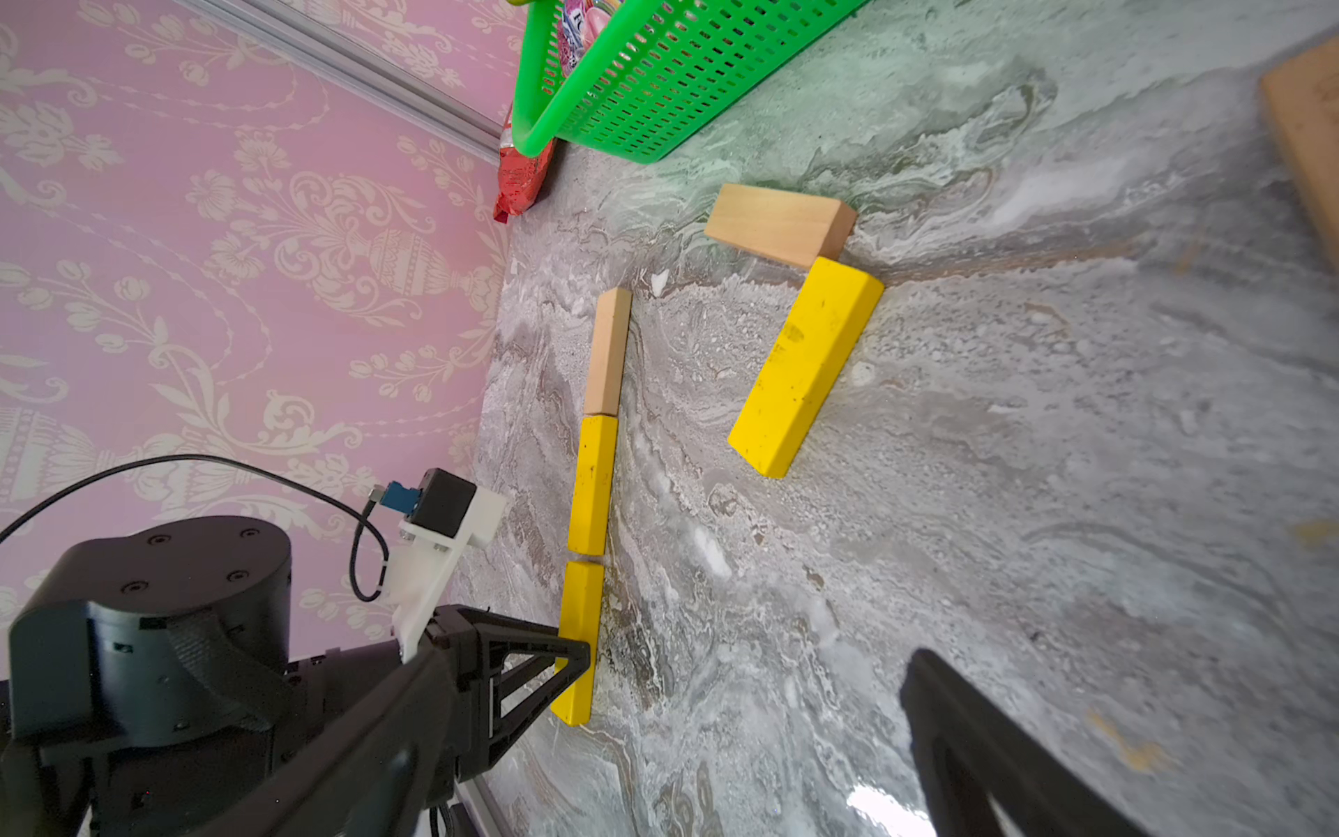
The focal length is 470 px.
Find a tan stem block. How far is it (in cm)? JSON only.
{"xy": [607, 354], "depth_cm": 34.6}
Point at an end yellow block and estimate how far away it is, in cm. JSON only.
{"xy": [582, 603], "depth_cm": 31.5}
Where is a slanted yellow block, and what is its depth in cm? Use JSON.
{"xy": [804, 365], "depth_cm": 20.3}
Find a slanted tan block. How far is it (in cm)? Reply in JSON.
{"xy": [780, 226], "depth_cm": 22.9}
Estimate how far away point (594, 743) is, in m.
0.299
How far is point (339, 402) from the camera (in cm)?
58.2
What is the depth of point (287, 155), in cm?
55.7
